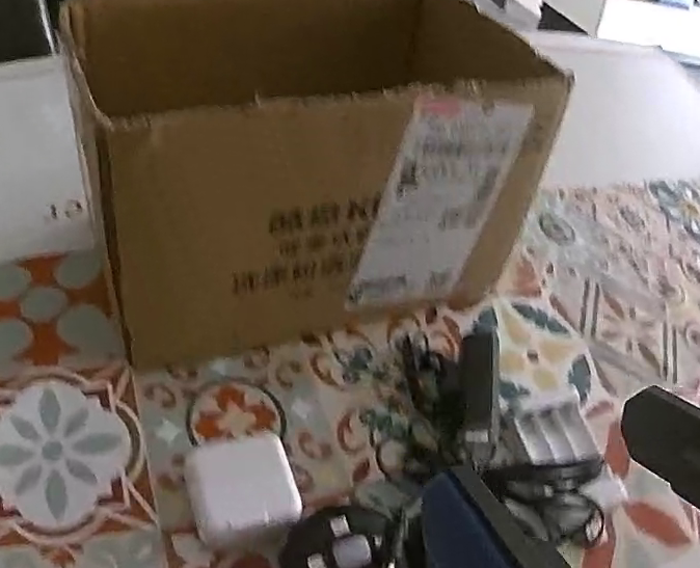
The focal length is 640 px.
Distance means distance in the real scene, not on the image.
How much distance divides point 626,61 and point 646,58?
65 mm

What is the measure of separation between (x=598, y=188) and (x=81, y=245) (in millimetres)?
428

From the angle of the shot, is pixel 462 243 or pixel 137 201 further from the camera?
pixel 462 243

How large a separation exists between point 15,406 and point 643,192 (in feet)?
1.767

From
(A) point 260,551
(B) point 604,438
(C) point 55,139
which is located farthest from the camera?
(C) point 55,139

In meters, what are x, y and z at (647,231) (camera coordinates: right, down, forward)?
(0.260, -0.044, 0.507)

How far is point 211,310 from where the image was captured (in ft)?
0.999

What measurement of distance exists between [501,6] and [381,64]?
3056mm

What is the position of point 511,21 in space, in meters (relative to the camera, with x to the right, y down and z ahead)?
(0.877, -1.289, 2.976)

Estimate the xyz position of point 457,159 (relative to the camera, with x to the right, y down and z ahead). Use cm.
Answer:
(5.3, -5.8, 30.0)

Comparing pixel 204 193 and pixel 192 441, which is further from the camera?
pixel 192 441

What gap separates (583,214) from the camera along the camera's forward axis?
1.647 feet

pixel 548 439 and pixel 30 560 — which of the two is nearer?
pixel 30 560

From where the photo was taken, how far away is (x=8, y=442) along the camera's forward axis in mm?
277

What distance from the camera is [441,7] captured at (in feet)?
1.253

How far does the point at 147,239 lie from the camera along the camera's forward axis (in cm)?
25.5

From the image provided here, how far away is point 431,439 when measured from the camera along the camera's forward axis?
1.076 ft

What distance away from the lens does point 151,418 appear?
1.006ft

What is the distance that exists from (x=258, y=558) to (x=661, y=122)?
65.2 centimetres

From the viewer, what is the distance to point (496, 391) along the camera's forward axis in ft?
1.068

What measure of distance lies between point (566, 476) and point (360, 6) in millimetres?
294

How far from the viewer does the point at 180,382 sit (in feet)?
1.069

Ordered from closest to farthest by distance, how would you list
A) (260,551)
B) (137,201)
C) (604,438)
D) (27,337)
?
(137,201), (260,551), (27,337), (604,438)
